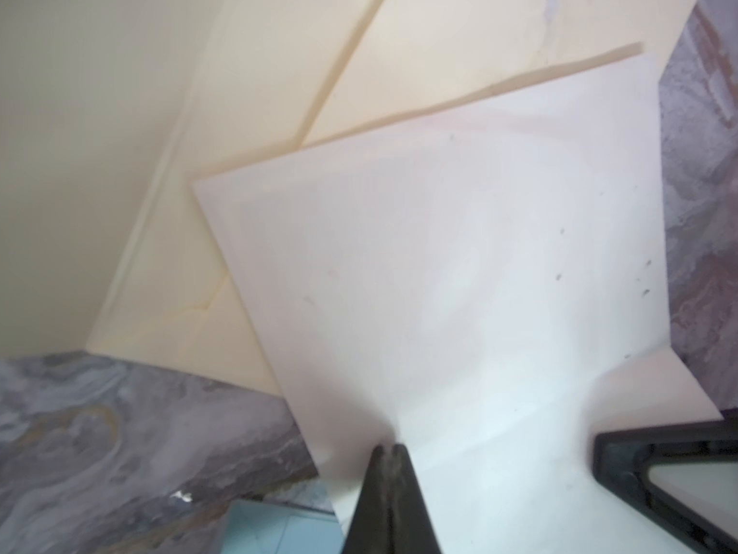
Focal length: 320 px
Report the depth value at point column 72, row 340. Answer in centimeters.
That's 7.1 centimeters.
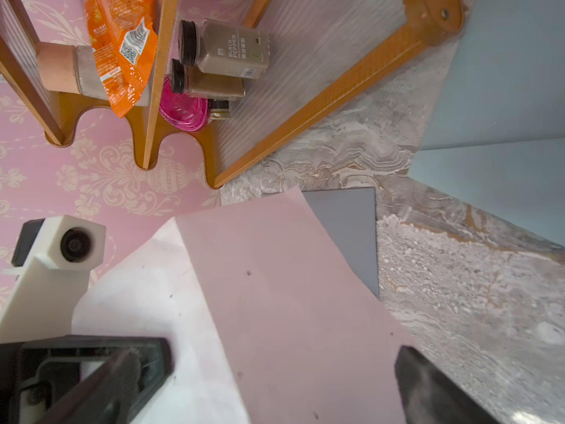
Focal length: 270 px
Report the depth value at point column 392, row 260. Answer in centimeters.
That's 22.5 centimeters.
